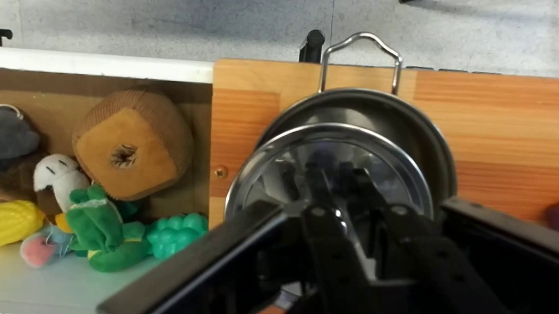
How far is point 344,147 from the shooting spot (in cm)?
18.8

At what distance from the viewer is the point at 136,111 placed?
248 millimetres

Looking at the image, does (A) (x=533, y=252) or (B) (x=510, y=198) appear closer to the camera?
(A) (x=533, y=252)

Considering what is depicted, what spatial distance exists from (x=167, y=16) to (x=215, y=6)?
3.89 inches

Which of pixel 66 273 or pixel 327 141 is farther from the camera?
pixel 66 273

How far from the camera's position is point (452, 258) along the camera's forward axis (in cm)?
9.6

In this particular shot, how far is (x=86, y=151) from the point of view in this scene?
254mm

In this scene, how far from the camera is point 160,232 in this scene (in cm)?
30.7

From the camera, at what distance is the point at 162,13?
772 millimetres

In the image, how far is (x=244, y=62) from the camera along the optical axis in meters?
0.210

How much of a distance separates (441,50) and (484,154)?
636 millimetres

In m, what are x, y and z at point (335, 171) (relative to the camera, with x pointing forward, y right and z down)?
(0.192, 0.028, 0.007)

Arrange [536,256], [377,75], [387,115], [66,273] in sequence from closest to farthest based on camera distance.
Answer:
1. [536,256]
2. [387,115]
3. [377,75]
4. [66,273]

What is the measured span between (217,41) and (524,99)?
0.662 meters

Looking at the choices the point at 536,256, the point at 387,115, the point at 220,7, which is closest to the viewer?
the point at 536,256

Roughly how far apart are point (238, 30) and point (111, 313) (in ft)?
2.474

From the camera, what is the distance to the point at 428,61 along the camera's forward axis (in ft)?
2.567

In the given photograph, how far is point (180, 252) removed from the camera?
104 millimetres

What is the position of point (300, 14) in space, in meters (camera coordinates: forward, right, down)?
(0.769, 0.041, -0.282)

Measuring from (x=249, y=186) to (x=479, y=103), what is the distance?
0.131m

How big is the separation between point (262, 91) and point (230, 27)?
0.614 meters

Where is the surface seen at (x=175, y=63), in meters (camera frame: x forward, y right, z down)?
(0.233, -0.062, -0.056)
